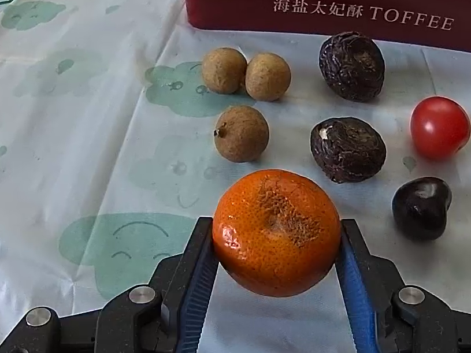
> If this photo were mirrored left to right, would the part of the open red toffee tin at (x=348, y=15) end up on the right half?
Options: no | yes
no
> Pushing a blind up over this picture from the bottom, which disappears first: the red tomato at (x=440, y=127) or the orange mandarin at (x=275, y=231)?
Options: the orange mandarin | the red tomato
the orange mandarin
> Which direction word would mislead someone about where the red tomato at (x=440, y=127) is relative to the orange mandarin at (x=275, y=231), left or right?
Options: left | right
left
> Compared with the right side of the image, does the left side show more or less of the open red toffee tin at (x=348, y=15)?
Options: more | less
less
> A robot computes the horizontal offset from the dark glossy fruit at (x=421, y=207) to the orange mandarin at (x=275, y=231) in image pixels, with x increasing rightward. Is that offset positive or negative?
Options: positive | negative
negative
